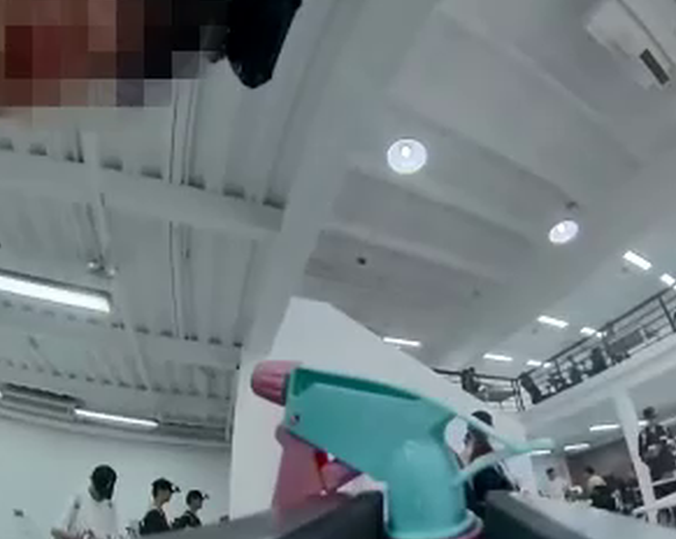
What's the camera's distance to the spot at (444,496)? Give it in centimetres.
8.5 centimetres
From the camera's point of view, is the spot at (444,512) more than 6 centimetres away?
yes
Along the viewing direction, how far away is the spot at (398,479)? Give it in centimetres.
9.0 centimetres
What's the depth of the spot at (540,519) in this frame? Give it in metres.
0.061 metres
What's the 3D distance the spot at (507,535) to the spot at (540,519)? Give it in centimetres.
1.3 centimetres
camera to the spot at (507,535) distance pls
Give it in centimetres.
6.9 centimetres
